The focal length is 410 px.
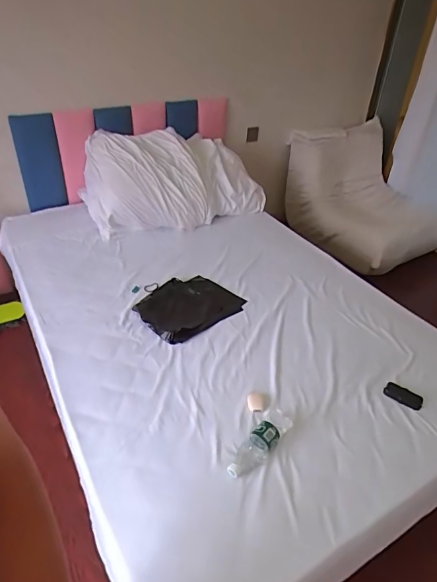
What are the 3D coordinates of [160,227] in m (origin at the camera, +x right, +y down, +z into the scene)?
(-0.295, -0.322, 2.108)

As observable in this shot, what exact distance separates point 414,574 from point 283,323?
0.865 metres

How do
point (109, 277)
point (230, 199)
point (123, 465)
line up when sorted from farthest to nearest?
point (230, 199)
point (109, 277)
point (123, 465)

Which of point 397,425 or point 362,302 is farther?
point 362,302

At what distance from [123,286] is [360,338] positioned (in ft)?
3.271

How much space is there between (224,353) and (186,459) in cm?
42.7

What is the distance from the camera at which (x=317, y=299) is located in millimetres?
1689

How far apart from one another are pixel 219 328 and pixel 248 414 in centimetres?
42.1

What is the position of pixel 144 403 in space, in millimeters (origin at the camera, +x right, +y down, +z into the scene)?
(-218, 334, 1226)

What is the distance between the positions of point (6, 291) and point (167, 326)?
124.8 cm

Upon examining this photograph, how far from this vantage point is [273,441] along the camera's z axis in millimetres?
1096

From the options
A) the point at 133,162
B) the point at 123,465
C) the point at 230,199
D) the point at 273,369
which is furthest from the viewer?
the point at 230,199

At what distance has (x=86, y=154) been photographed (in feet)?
7.144

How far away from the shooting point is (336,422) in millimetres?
1202

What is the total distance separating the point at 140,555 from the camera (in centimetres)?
91.3

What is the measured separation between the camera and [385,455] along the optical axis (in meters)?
1.138

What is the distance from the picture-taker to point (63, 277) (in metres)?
1.866

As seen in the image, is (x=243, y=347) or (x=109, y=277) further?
(x=109, y=277)

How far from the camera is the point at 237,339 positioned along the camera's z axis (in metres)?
1.477

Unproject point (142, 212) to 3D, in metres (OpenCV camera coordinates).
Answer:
(-0.376, -0.389, 2.053)

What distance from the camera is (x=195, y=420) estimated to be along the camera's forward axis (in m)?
1.188

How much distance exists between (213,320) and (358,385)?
0.569 m

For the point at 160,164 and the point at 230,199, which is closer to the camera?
the point at 160,164
